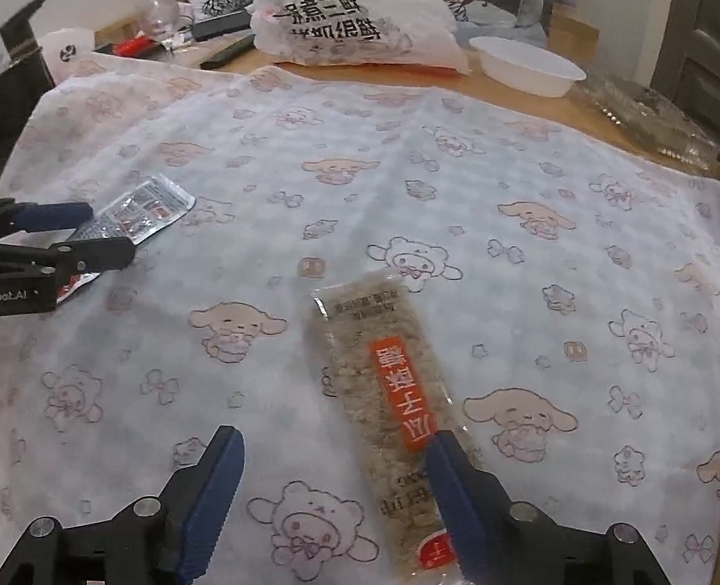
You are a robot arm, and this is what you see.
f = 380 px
Operator: what's the real distance pixel (458,136) to pixel (565,237)
Tell me briefly.
Robot: About 11.9 cm, straight-line.
Operator: Checking: how far is pixel (272,295) from pixel (257,532)? Tell me briefly.
Robot: Approximately 10.7 cm.
Operator: If you measured from the camera, would pixel (272,295) or pixel (147,421) be closer? Answer in a sentence.
Robot: It's pixel (147,421).
Operator: what depth is pixel (565,237) at
Answer in a sentence.
Robot: I'd estimate 20.4 cm.
Operator: Which is the more faraway one, pixel (479,403) or pixel (458,136)? Answer in a sentence.
Robot: I think pixel (458,136).
Operator: Now determine: pixel (193,340) or pixel (257,532), which is farther from the camera? Answer in a sentence.
Robot: Pixel (193,340) is farther.
